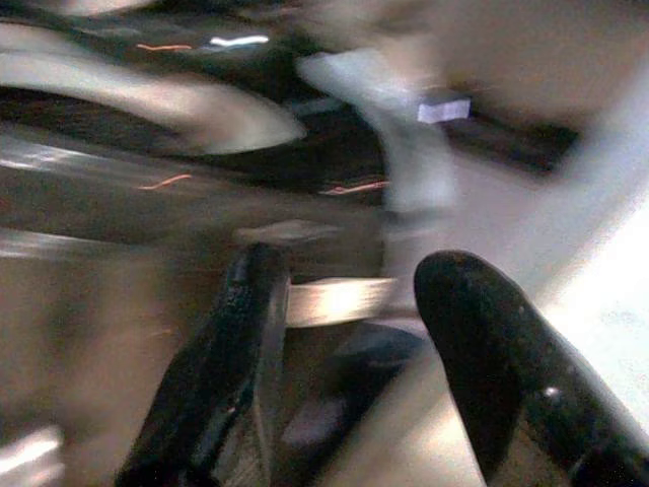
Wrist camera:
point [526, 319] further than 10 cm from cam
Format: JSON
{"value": false}
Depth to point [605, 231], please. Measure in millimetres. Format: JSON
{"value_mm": 220}
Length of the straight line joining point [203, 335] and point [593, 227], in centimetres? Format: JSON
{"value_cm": 23.5}
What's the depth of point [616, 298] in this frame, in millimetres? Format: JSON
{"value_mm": 212}
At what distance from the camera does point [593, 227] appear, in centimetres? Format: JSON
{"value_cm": 22.5}
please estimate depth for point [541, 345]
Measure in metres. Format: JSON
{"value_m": 0.063}
